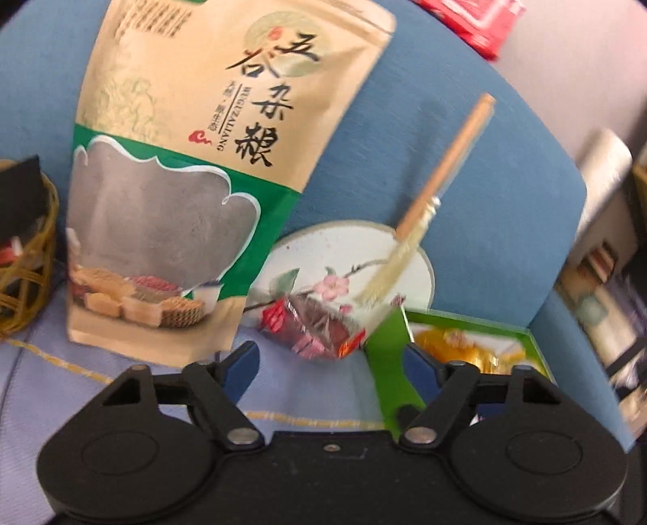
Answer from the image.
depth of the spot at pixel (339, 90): 161 millimeters
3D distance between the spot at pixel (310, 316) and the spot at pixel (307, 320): 6 millimeters
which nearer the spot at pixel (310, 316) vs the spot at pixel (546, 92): The spot at pixel (310, 316)
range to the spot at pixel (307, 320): 242 millimeters
